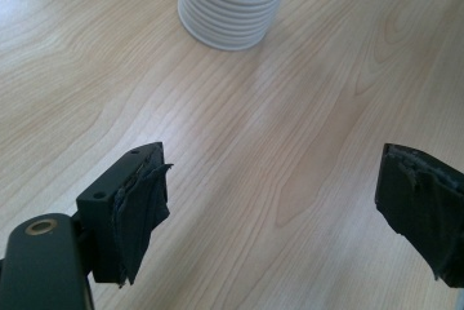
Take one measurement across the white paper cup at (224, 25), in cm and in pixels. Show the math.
Physical size ≈ 6.4 cm
Endpoints: (183, 25), (270, 25)
Apparent size = 270 − 183 = 87 px
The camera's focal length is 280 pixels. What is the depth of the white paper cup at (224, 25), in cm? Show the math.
Depth = focal length × physical size ÷ apparent size = 280 × 6.4 ÷ 87 = 20.6 cm
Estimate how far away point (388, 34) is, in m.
0.261
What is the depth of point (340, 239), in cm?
17.9
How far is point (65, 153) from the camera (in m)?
0.158
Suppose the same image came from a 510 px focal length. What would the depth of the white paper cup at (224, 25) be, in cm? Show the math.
Depth = focal length × physical size ÷ apparent size = 510 × 6.4 ÷ 87 = 37.5 cm
